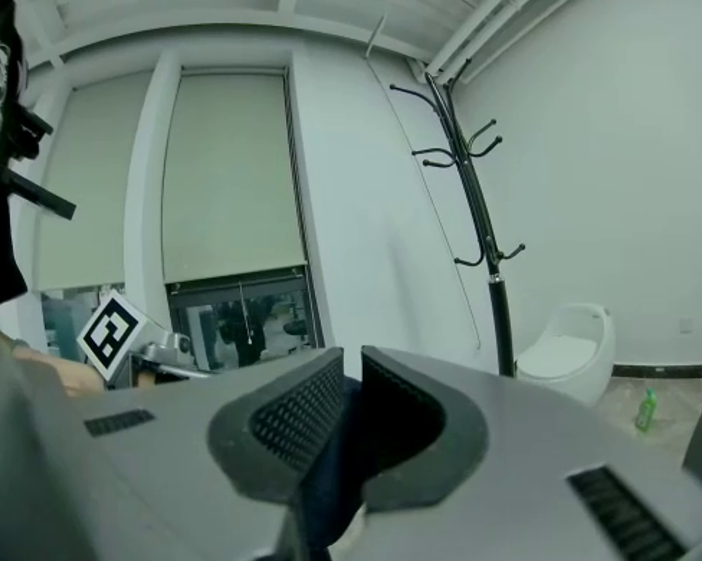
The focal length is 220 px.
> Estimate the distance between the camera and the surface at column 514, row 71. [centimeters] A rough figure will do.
~94cm.
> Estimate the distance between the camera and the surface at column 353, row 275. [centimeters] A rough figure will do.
~106cm.
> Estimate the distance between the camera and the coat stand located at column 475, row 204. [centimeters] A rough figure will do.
~59cm.
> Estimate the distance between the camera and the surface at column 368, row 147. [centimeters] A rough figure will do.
~113cm.
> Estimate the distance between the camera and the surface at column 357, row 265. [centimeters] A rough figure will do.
~107cm.
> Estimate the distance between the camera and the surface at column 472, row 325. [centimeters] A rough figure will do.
~138cm.
